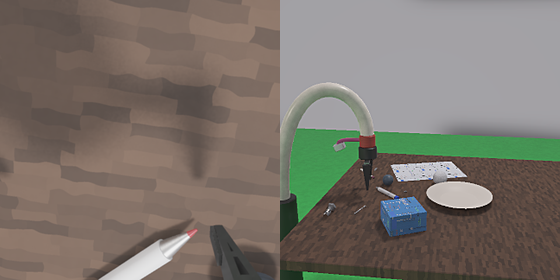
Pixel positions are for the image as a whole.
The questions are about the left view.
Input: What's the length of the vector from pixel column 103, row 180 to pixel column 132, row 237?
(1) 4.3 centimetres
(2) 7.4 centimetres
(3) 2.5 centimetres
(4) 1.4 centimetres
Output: 1
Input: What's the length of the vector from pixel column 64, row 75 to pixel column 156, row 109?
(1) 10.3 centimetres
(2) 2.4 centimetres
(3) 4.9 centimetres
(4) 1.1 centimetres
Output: 3
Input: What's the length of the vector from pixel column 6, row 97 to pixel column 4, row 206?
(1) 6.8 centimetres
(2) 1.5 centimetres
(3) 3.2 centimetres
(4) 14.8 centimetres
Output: 1
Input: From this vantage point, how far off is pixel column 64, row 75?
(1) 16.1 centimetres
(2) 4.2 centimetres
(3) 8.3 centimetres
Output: 1
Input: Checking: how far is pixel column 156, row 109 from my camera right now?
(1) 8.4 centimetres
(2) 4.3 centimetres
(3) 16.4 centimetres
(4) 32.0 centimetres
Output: 3
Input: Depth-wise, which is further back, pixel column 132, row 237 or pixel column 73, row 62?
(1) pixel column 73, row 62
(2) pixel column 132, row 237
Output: 2
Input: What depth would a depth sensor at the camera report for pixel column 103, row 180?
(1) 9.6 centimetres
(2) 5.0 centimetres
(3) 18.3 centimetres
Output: 3
